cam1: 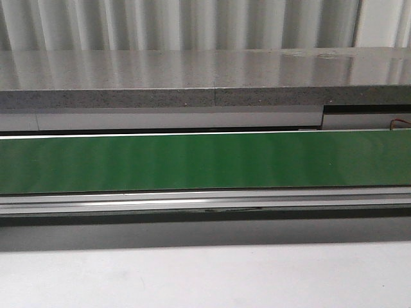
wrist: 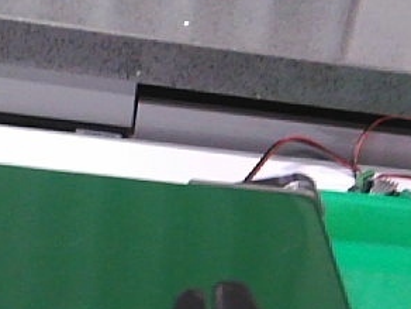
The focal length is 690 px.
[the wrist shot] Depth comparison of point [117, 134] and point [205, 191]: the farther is point [117, 134].
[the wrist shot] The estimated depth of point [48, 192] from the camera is 0.370 m.
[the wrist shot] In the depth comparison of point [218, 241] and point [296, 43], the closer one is point [218, 241].
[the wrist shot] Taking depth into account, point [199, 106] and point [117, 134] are 0.074 m apart.
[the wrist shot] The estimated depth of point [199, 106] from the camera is 0.574 m.
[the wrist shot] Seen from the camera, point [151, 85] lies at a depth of 0.574 m.
